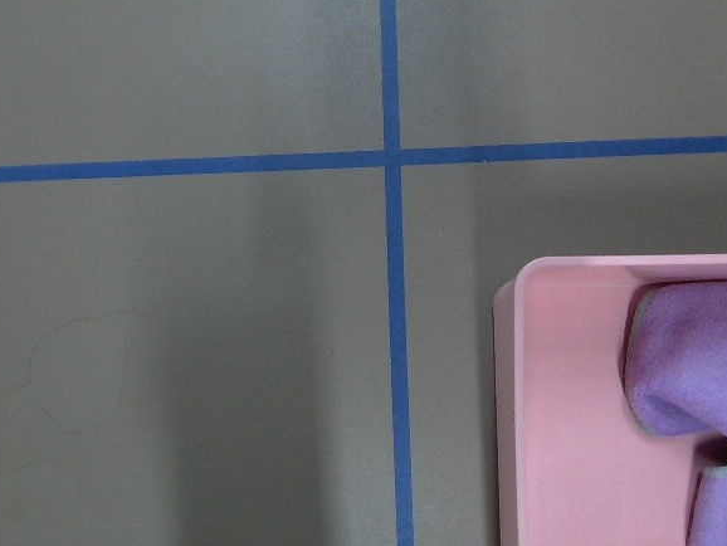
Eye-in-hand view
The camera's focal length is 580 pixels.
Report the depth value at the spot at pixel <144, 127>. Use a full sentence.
The spot at pixel <144, 127> appears at a camera distance of 14.3 inches.
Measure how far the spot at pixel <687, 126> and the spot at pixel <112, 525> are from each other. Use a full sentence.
The vector from the spot at pixel <687, 126> to the spot at pixel <112, 525> has a length of 16.9 inches.
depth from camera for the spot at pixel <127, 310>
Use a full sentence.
From where the picture was taken, the spot at pixel <127, 310> is about 14.2 inches away.
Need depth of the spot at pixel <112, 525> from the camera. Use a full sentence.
The spot at pixel <112, 525> is at a depth of 14.1 inches.
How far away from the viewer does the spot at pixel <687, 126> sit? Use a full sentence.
Relative to the camera, the spot at pixel <687, 126> sits at a depth of 13.9 inches.
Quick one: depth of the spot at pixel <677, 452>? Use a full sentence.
From the lens, the spot at pixel <677, 452> is about 13.6 inches away.
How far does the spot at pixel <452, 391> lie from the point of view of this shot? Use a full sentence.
From the viewpoint of this photo, the spot at pixel <452, 391> is 13.9 inches away.
